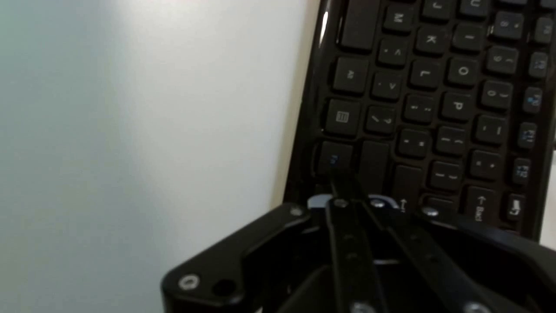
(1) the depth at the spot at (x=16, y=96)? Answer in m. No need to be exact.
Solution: 0.19
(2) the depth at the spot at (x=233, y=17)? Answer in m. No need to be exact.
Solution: 0.19
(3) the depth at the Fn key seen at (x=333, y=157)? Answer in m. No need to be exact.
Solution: 0.17
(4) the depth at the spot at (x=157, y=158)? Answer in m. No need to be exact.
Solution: 0.19
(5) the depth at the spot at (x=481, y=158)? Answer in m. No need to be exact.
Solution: 0.17
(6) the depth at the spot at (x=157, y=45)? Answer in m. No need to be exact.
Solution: 0.19
